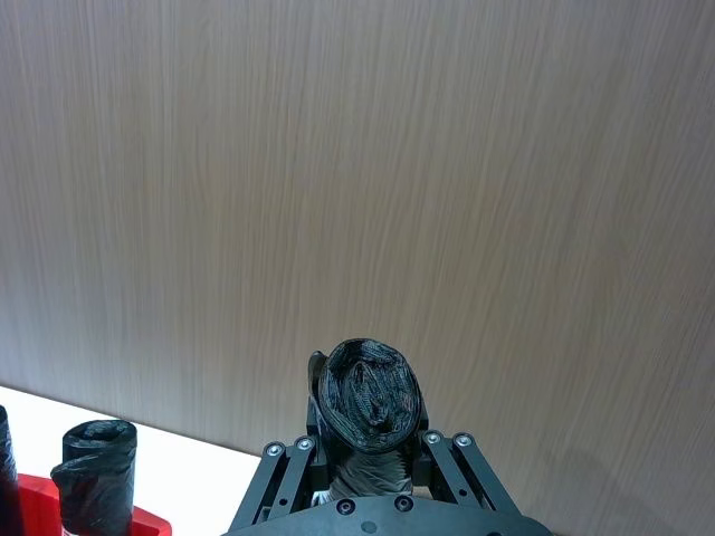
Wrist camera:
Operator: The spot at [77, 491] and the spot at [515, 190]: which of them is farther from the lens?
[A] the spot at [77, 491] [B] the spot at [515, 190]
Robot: B
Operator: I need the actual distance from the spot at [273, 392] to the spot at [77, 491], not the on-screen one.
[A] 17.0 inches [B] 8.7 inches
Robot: B
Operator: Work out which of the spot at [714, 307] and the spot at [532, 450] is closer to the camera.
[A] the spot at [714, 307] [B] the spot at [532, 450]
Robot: A
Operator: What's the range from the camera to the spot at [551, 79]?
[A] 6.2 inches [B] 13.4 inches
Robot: B
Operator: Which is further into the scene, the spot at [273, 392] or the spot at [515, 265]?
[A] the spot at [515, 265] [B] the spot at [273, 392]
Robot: B
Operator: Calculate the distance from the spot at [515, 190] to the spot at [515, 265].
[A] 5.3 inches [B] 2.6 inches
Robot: B
